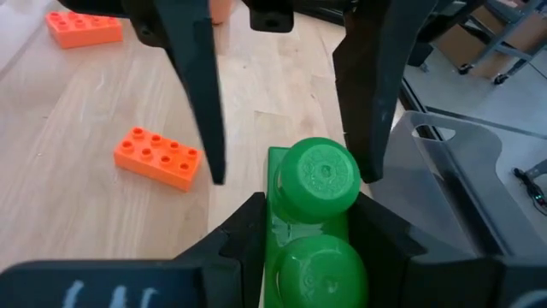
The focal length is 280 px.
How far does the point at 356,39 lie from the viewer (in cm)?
11.9

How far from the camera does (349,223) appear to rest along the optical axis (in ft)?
0.300

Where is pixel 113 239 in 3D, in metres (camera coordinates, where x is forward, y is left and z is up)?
(0.194, 0.114, -0.059)

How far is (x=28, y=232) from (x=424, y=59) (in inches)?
119.35

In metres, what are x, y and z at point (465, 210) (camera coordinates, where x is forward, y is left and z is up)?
(0.322, -0.222, -0.063)

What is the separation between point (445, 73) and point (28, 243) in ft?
11.276

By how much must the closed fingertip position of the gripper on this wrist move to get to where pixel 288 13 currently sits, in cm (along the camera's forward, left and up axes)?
(1.7, 0.5, 8.3)

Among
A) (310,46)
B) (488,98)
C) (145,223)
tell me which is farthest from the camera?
(488,98)

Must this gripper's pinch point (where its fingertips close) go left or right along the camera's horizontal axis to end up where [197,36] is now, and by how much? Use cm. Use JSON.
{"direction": "left", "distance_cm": 3.5}

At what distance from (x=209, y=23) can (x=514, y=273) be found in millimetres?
93

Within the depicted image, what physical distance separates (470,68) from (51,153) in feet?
11.979

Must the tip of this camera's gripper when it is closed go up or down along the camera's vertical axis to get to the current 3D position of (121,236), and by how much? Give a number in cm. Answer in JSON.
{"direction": "down", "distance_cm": 3.9}

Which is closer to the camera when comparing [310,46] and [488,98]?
[310,46]

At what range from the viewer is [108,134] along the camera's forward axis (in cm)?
24.4

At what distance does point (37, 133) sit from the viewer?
0.224m

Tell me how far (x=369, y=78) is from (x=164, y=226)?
0.180 metres

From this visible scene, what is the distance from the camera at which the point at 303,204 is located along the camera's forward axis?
83mm

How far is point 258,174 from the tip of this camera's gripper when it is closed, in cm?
16.3

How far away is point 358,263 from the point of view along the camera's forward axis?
0.079 m

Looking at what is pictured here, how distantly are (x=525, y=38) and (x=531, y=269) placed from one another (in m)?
3.825

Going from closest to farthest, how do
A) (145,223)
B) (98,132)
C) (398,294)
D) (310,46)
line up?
1. (398,294)
2. (145,223)
3. (98,132)
4. (310,46)

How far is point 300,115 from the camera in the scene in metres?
0.346

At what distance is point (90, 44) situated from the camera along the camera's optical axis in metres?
0.303

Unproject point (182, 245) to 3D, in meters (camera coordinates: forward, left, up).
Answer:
(0.207, 0.069, -0.067)

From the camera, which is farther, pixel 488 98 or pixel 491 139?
pixel 488 98

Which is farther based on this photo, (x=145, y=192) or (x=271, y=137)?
(x=271, y=137)

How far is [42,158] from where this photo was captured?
21.3 centimetres
